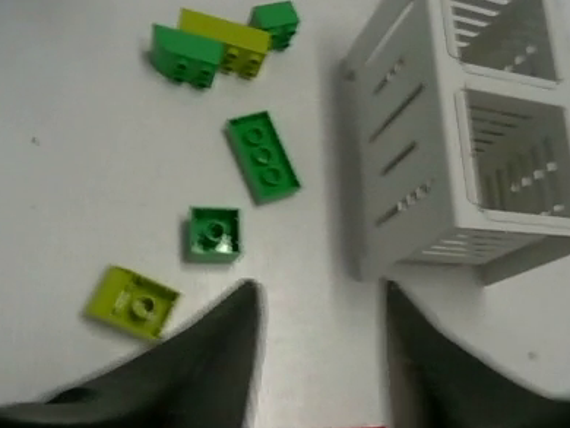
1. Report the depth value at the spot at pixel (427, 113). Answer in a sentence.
From the lens, the spot at pixel (427, 113) is about 0.328 m away.
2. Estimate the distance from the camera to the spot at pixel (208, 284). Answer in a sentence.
From the lens, the spot at pixel (208, 284) is about 0.379 m away.
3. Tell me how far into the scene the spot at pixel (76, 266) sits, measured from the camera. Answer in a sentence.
The depth at the spot at pixel (76, 266) is 0.361 m.
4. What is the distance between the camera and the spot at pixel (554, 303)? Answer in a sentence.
The distance from the camera to the spot at pixel (554, 303) is 0.446 m.
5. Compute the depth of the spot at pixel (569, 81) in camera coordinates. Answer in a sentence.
The z-distance from the camera to the spot at pixel (569, 81) is 0.350 m.
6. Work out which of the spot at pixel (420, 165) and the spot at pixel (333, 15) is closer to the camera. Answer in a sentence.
Measured from the camera, the closer of the spot at pixel (420, 165) and the spot at pixel (333, 15) is the spot at pixel (420, 165).
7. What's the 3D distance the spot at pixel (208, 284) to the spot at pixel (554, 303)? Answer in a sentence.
A straight line from the spot at pixel (208, 284) to the spot at pixel (554, 303) would be 0.279 m long.
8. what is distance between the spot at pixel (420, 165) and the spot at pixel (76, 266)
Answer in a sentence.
The estimated distance from the spot at pixel (76, 266) to the spot at pixel (420, 165) is 0.216 m.
